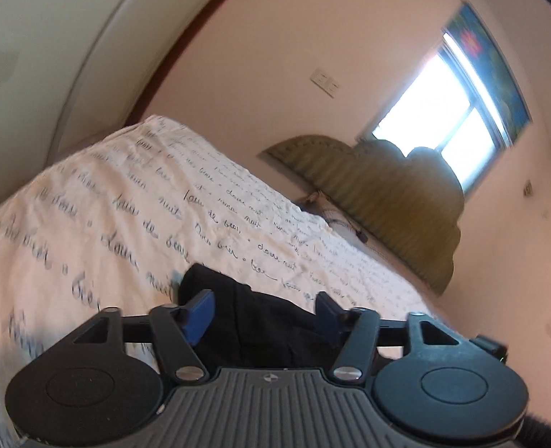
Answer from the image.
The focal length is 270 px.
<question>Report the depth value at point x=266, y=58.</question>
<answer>1250 mm</answer>
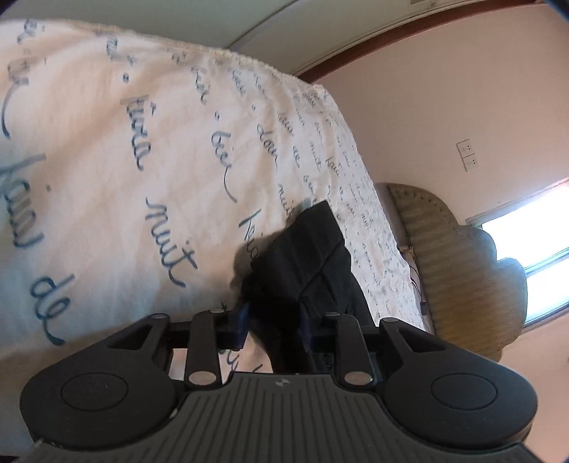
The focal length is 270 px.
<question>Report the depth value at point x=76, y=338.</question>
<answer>70 mm</answer>
